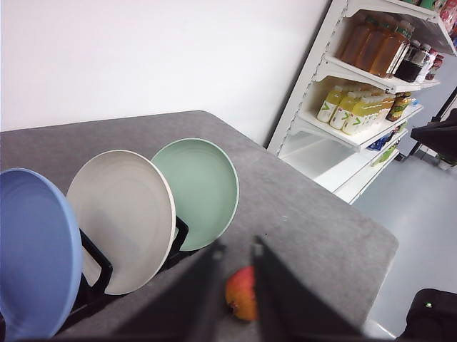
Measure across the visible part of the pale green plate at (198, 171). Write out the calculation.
Real span ≈ 19.2 cm
Opposite edges: (184, 139), (217, 237)
Apparent span = √((217 - 184)² + (237 - 139)²) = 103 px
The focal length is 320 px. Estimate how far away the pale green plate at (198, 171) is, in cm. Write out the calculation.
Depth = focal length × real span / apparent span = 320 × 19.2 / 103 = 59.7 cm
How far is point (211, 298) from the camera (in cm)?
9.1
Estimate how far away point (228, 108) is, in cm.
135.7
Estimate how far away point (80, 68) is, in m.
0.764
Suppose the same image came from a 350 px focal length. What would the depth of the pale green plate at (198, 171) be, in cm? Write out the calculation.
Depth = focal length × real span / apparent span = 350 × 19.2 / 103 = 65.2 cm
